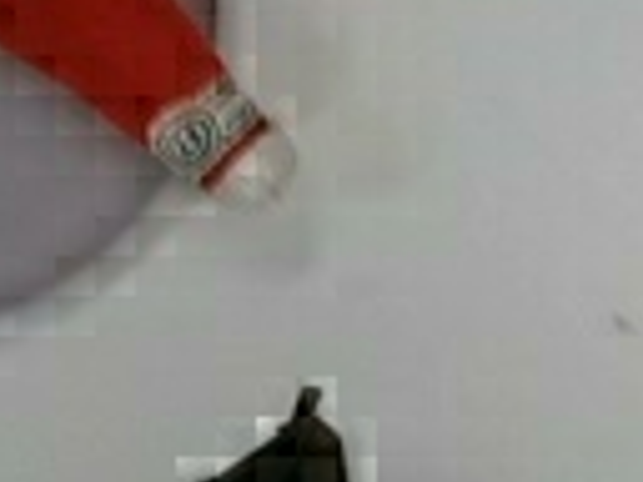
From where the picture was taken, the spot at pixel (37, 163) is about 54.2 cm away.
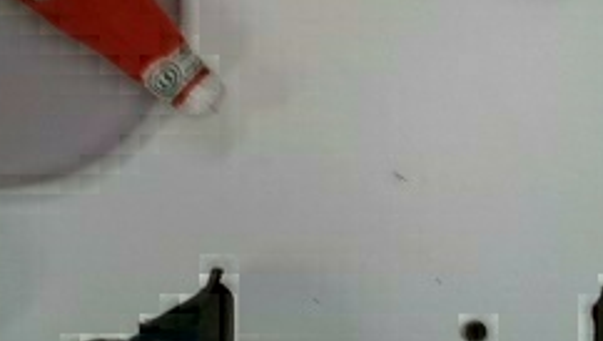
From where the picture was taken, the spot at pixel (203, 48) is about 50.6 cm away.
